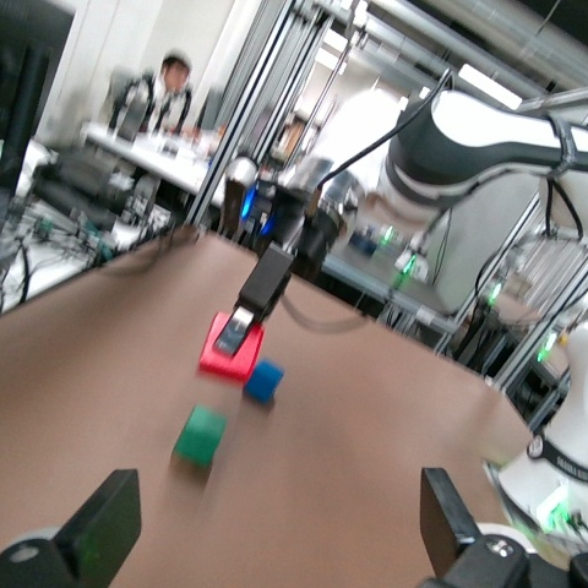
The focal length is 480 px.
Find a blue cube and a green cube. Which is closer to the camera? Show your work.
Blue cube: at (265, 379), depth ≈ 84.6 cm
Green cube: at (202, 431), depth ≈ 62.7 cm
Compare the depths: 62.7 < 84.6
Answer: green cube
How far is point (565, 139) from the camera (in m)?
0.51
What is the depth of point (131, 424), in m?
0.65
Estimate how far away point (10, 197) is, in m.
0.98
